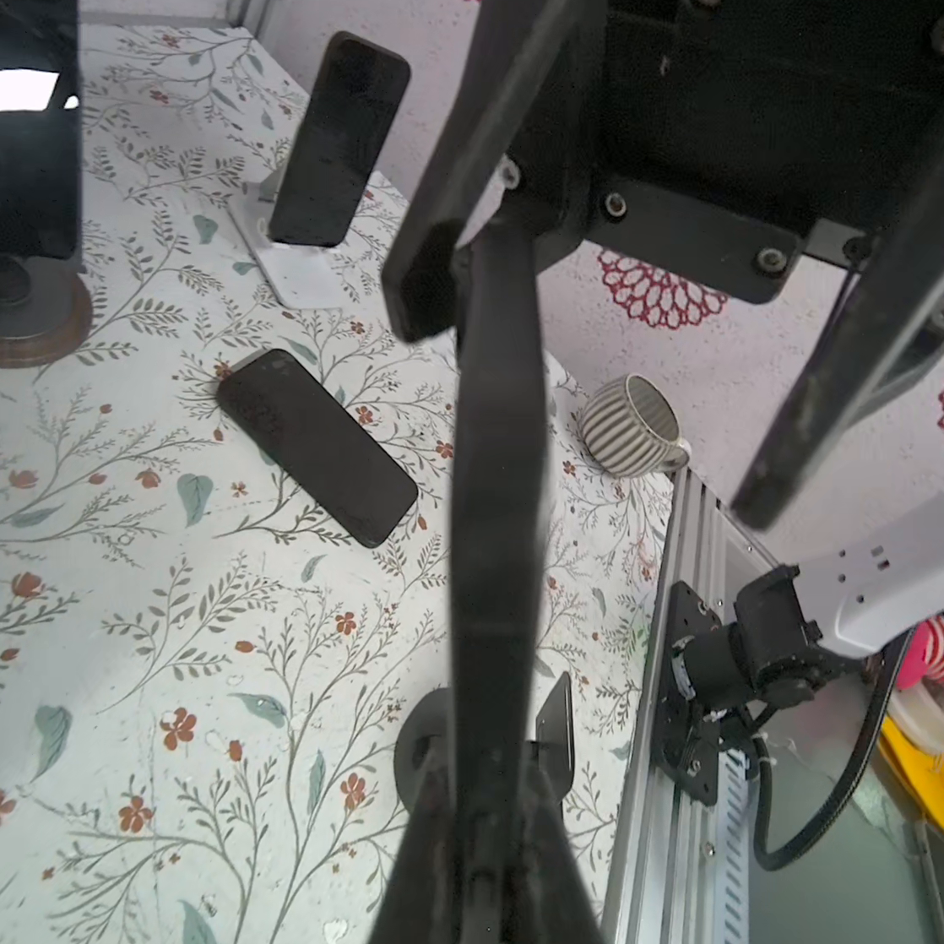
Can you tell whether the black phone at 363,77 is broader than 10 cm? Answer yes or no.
no
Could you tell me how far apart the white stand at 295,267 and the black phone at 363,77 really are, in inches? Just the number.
5.8
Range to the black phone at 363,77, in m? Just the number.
0.390
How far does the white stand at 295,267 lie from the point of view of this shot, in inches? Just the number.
18.7
